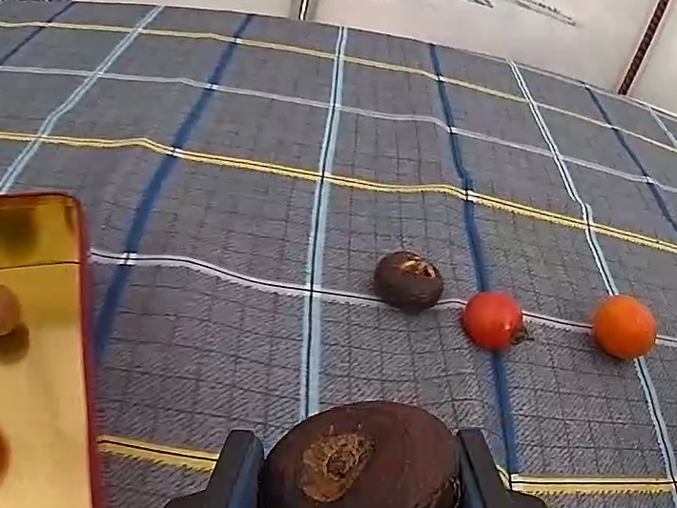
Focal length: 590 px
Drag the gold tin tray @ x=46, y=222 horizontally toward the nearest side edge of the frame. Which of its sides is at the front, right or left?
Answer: left
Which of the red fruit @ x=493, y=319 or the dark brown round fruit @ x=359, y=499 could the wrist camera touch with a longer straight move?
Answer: the red fruit
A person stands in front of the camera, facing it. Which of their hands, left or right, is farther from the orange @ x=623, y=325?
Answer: right
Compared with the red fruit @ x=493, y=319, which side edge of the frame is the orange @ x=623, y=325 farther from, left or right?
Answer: left
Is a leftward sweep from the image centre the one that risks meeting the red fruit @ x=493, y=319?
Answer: no
